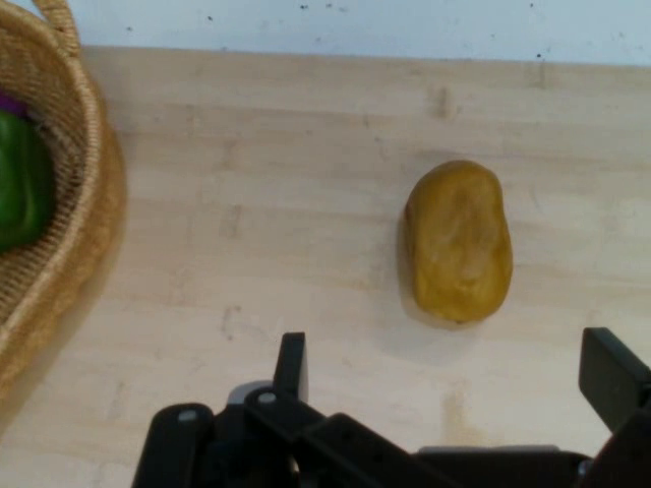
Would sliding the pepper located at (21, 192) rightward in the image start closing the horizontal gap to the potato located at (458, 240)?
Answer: yes
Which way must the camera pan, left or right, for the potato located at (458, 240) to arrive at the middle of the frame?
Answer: right
